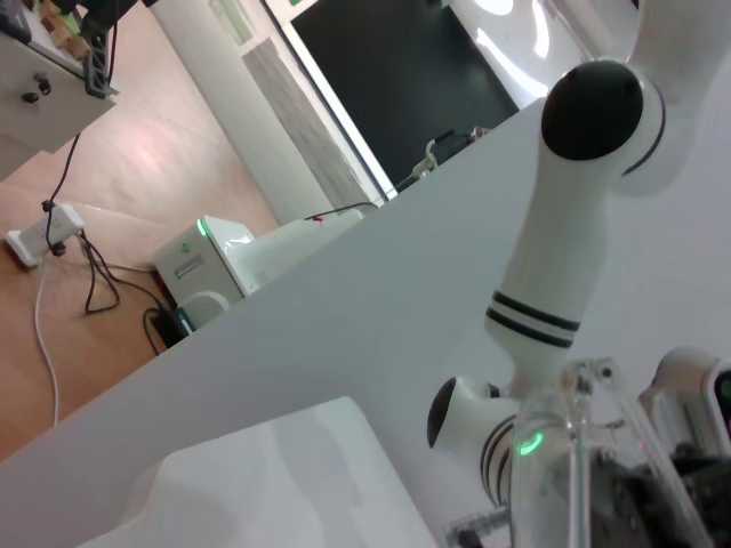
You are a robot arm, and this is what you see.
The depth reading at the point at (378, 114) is 5.63 metres.
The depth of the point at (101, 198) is 2.17 metres.
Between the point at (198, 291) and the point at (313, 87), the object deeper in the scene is the point at (313, 87).
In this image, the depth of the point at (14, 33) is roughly 1.03 metres.
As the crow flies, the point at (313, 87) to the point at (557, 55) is 2.22 metres.
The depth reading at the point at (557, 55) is 4.36 metres.
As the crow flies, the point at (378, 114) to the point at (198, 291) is 3.83 metres.
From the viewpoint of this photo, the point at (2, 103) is 1.15 metres away.
